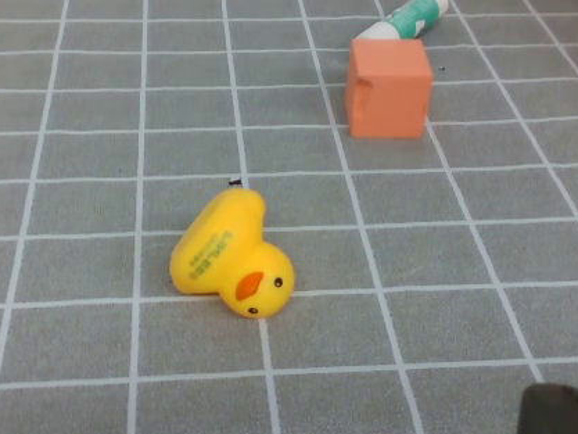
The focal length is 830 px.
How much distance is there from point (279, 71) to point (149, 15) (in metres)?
0.10

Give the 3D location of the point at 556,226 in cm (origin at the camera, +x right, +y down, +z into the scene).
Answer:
(12.1, 0.5, 38.7)

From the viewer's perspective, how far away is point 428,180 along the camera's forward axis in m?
0.41

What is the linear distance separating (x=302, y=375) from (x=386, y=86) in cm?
16.4

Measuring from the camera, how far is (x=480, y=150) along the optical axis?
1.411 ft

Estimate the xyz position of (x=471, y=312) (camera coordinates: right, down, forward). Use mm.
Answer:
(74, 39, 342)

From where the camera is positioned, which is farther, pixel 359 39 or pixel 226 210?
pixel 359 39

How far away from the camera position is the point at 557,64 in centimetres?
50.0

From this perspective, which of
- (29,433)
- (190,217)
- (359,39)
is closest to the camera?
(29,433)

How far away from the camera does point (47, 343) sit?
0.32 meters

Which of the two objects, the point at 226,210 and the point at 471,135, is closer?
the point at 226,210

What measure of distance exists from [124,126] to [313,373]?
0.19 m

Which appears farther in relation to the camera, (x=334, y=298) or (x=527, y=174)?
(x=527, y=174)

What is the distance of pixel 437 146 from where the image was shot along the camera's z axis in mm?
432

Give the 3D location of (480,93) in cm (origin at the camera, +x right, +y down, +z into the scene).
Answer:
(10.6, -6.8, 47.3)

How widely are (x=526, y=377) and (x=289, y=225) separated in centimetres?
12.2

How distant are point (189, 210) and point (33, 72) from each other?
15.2 centimetres

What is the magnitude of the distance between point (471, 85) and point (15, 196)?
0.840 feet

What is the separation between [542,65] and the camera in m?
0.50

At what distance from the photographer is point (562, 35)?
20.75 inches

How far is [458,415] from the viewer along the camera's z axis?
303mm

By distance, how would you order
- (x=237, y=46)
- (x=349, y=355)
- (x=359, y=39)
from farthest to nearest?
(x=237, y=46) > (x=359, y=39) > (x=349, y=355)

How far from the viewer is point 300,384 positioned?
30.9 cm
